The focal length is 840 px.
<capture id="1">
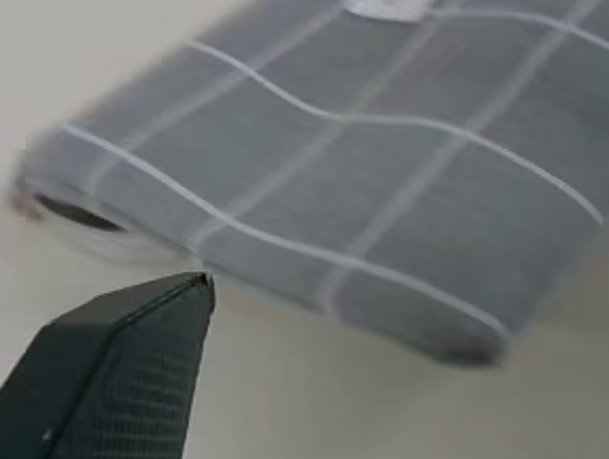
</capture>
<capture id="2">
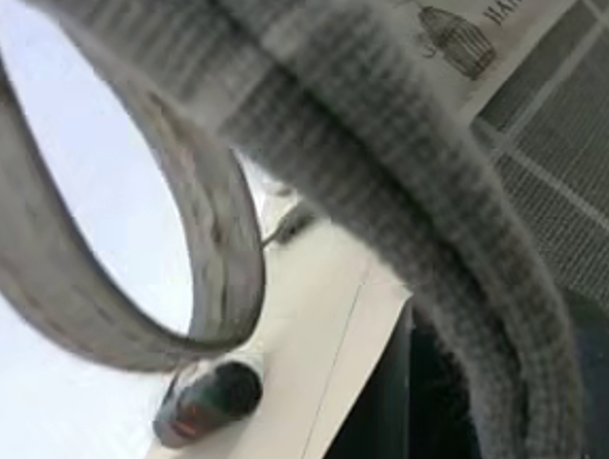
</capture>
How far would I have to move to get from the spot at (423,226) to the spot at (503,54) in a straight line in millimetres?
I'd say 70 mm.

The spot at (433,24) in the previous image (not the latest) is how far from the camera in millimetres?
Estimated at 216 mm.

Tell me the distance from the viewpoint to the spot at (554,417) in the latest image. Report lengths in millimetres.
It's roughly 57 mm from the lens.

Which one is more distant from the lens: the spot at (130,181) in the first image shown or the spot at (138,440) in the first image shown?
It would be the spot at (130,181) in the first image shown.

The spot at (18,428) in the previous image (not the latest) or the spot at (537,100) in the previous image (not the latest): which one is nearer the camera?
The spot at (18,428) in the previous image (not the latest) is closer to the camera.

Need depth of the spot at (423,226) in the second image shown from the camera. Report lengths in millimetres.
57 mm from the camera.

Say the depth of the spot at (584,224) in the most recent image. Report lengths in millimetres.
The depth is 113 mm.

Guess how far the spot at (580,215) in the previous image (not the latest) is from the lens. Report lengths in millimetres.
The spot at (580,215) in the previous image (not the latest) sits about 156 mm away.

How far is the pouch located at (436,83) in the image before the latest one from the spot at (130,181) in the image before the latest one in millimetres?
They're about 75 mm apart.

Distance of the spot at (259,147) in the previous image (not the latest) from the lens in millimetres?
200 mm, roughly.

